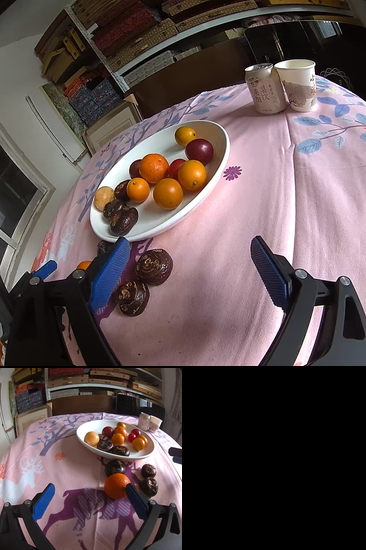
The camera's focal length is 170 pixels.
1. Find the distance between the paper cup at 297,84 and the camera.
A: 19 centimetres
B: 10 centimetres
A
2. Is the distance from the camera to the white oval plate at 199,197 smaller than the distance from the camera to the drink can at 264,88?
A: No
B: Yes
B
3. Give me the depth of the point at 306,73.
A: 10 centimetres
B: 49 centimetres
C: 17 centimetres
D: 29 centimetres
C
